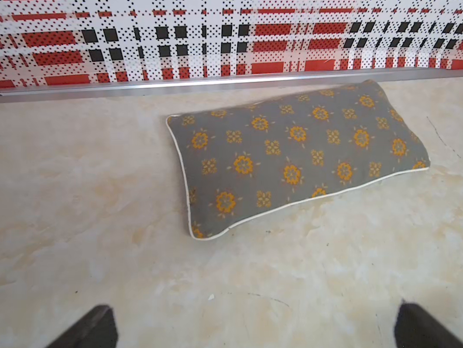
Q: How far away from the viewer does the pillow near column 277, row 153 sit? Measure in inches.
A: approximately 15in
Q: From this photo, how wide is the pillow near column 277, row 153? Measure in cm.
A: approximately 15cm
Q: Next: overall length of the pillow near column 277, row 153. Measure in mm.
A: approximately 338mm
